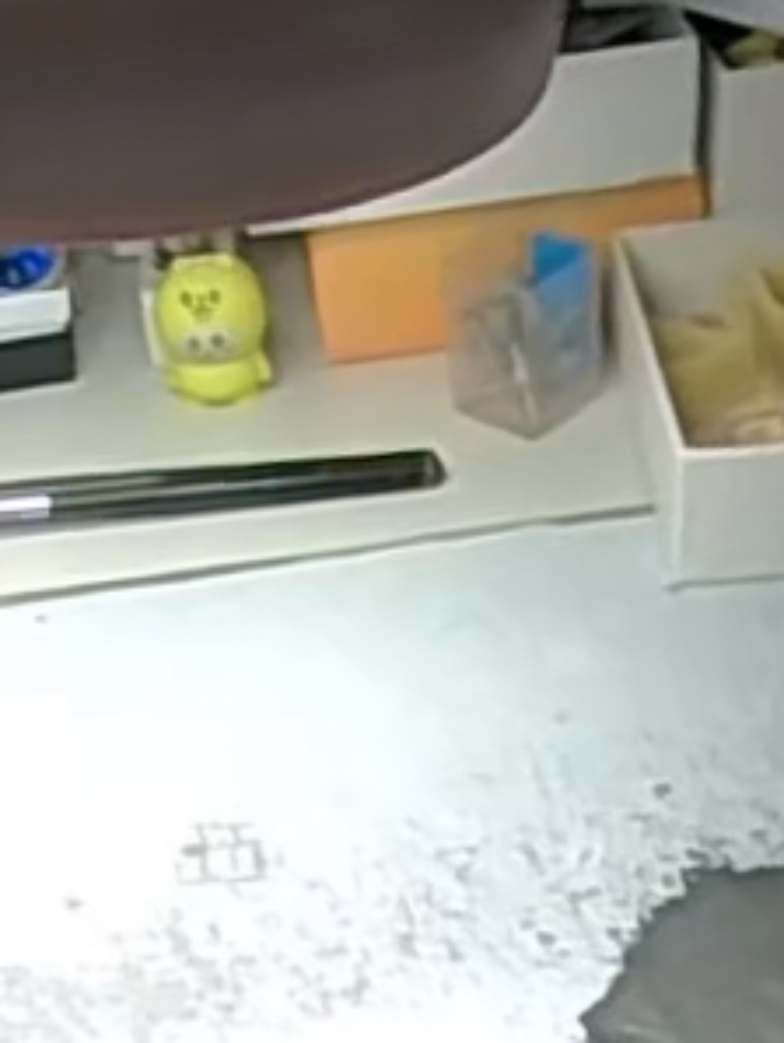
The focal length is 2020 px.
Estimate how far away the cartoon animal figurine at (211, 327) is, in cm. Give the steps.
Edges: (216, 249), (216, 406)
True size ≈ 4.7 cm
Apparent size = 406 - 249 = 157 px
Depth = focal length · true size / apparent size = 2020 · 4.7 / 157 = 60.5 cm
